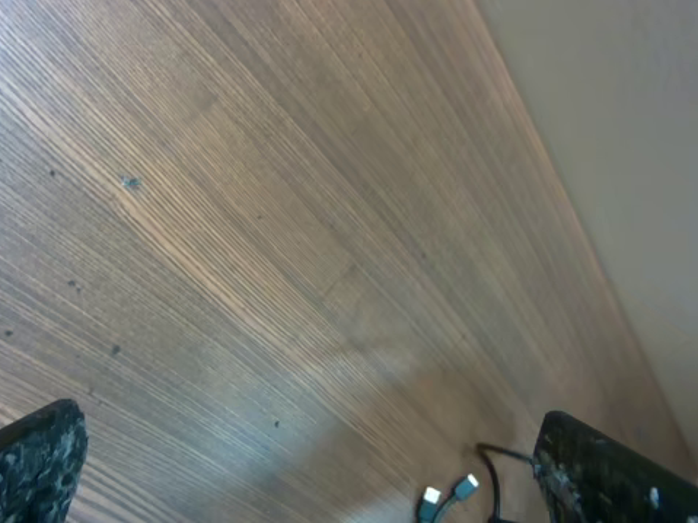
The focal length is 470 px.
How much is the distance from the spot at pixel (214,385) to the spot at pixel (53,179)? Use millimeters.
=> 166 mm
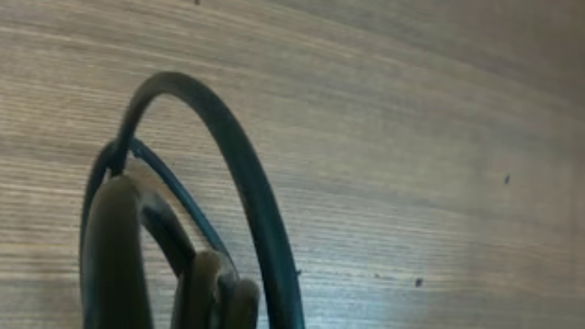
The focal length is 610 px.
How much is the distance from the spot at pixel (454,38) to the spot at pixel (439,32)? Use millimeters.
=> 14 mm
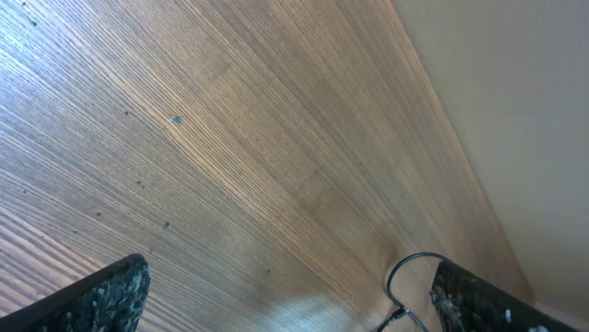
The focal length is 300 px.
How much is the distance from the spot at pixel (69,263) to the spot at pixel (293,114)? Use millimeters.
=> 263 mm
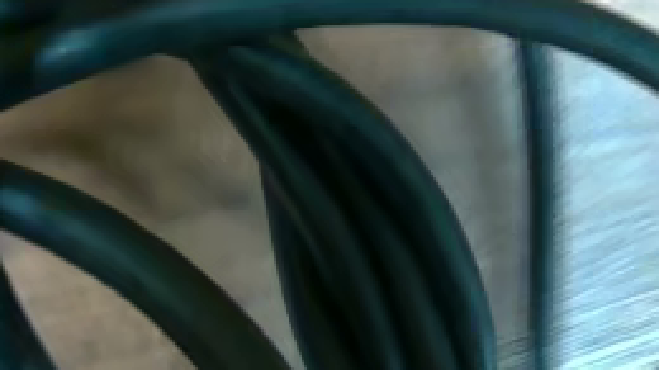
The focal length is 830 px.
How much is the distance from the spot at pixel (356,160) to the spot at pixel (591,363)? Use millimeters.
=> 69 mm
